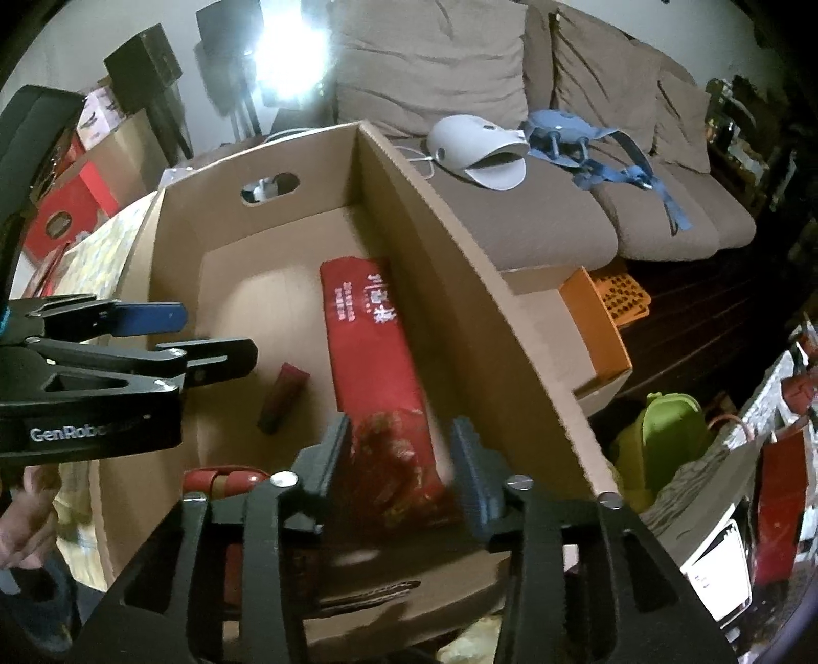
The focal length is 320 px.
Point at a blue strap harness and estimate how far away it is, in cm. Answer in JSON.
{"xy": [549, 130], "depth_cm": 59.1}
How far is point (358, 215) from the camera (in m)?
0.348
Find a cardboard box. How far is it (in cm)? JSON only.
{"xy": [240, 263], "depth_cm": 31.5}
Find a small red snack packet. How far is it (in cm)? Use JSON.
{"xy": [390, 482], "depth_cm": 18.8}
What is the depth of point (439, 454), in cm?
20.8
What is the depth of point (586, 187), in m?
0.590
